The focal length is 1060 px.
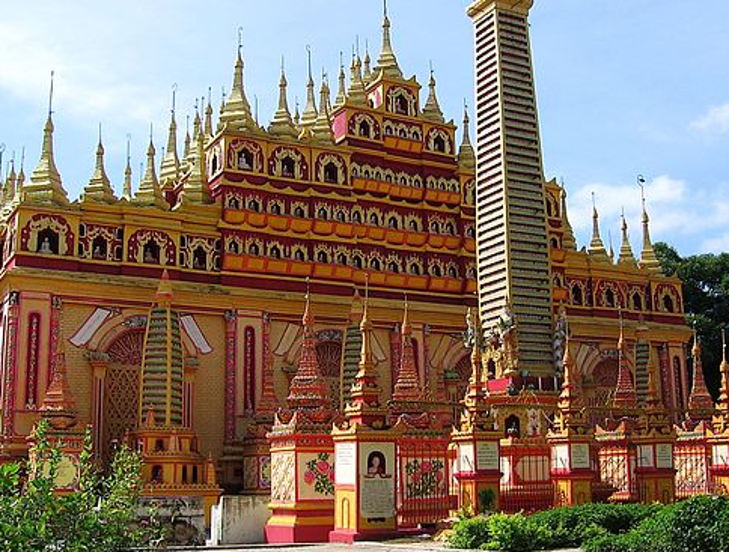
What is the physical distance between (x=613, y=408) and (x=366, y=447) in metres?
11.0

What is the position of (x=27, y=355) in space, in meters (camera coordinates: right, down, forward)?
(-9.11, 2.16, 28.92)

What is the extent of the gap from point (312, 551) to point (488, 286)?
1361 centimetres

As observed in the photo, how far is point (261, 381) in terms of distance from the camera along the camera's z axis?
32.2m

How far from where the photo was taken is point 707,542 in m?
13.4

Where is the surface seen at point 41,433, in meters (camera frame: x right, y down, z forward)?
(-2.85, 1.39, 9.43)

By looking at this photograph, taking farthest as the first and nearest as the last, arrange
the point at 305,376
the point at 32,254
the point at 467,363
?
1. the point at 467,363
2. the point at 32,254
3. the point at 305,376

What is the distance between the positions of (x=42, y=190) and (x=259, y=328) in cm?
763

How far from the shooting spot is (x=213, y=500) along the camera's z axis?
25.6 metres

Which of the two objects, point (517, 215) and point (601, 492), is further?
point (517, 215)

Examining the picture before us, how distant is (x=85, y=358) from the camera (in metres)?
29.9

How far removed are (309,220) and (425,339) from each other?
220 inches

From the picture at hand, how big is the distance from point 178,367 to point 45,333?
13.4ft

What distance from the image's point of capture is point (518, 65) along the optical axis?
3187 centimetres

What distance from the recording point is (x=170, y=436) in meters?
26.8

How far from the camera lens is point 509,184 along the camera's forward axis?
99.7 ft

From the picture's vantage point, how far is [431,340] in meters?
35.9

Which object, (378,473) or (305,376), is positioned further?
(305,376)

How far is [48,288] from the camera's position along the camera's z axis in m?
29.7

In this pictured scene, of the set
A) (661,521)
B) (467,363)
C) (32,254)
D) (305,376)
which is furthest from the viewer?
(467,363)

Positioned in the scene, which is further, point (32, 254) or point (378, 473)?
point (32, 254)

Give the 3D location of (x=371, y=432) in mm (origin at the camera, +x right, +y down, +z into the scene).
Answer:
(131, 2981, 20222)

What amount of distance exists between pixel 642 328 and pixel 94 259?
21020 mm
